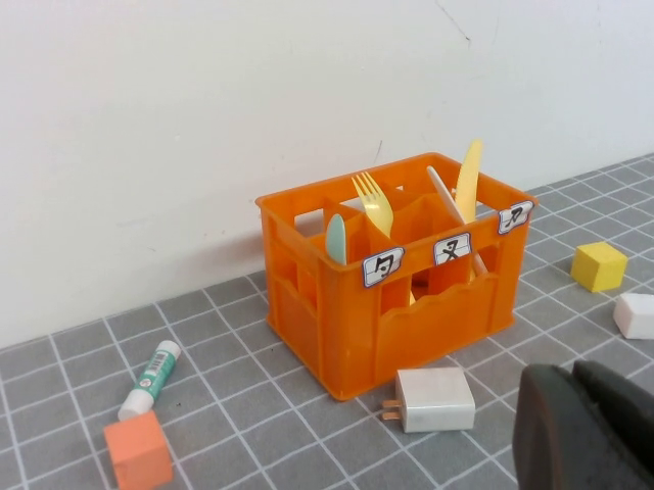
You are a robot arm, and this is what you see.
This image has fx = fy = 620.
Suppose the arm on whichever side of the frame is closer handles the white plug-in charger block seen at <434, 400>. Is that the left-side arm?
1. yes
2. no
2
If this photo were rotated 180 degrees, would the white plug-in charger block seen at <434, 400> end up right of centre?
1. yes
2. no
2
